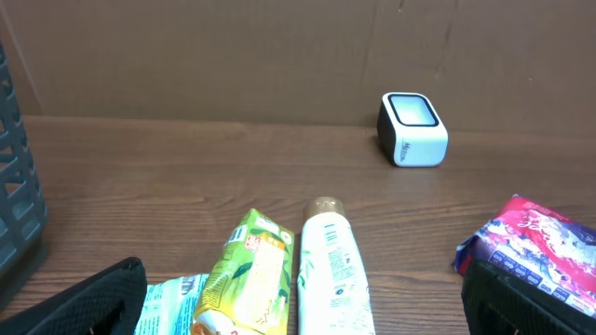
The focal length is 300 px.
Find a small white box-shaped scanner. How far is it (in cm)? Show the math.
Location: (411, 128)
Endpoints: (377, 129), (445, 129)
Apparent size = 445 - 377 = 68 px
Actual size ≈ 11.0 cm
Depth = focal length * actual size / apparent size = 300 * 11.0 / 68 = 48.5 cm
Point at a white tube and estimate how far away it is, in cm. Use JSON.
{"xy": [333, 299], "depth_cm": 23.6}
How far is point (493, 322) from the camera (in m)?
0.076
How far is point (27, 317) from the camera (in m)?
0.060
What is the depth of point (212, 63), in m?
0.572
